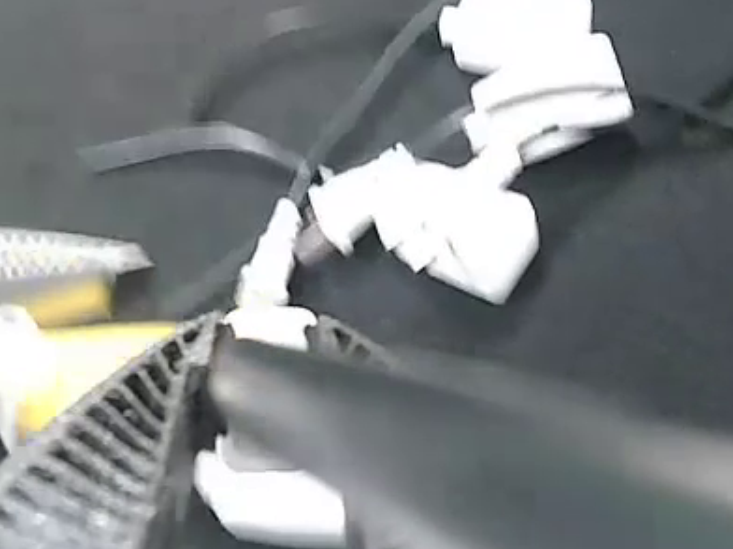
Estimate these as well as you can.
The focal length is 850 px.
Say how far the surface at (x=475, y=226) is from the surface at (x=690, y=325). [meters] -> About 0.069 meters
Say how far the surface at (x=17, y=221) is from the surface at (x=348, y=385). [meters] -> About 0.256 meters
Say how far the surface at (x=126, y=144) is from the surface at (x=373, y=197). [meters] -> About 0.111 meters
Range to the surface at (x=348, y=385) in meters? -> About 0.104 meters
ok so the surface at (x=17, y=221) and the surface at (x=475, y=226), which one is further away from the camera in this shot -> The surface at (x=17, y=221)
